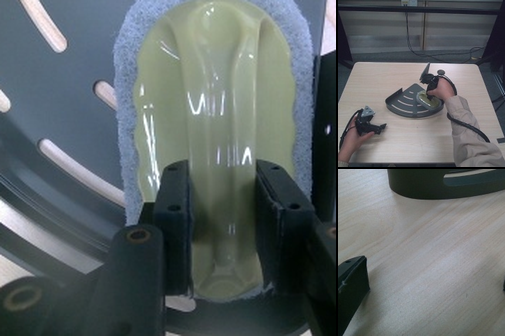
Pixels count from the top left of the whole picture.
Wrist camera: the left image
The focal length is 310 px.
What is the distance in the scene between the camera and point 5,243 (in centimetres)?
13.1

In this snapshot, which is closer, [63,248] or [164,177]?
[164,177]

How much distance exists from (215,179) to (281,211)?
23 mm

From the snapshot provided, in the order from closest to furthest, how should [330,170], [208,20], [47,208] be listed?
[208,20]
[330,170]
[47,208]

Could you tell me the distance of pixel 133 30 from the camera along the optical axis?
0.11 meters

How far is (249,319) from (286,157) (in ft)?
0.23

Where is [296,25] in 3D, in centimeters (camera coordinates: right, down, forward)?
(4.5, -5.0, 10.4)

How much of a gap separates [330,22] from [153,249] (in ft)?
0.43

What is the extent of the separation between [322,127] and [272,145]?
0.073 ft

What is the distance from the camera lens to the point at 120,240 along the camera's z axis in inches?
2.79

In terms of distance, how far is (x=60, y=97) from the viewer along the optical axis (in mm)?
153

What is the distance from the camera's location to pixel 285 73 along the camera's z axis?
0.326ft

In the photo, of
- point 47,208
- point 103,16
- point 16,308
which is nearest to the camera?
point 16,308

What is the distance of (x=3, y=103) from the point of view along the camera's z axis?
0.513 ft

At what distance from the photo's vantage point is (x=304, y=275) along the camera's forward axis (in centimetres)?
7.5

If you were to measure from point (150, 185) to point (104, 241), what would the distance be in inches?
2.81

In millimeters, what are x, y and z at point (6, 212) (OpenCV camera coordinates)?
(-85, 24, 170)

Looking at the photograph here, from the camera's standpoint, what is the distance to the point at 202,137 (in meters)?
0.09

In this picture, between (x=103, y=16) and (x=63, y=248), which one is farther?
(x=63, y=248)

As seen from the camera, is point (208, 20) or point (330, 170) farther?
point (330, 170)

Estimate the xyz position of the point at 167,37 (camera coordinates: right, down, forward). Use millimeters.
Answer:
(0, -39, 93)

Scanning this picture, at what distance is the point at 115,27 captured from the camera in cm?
14.3
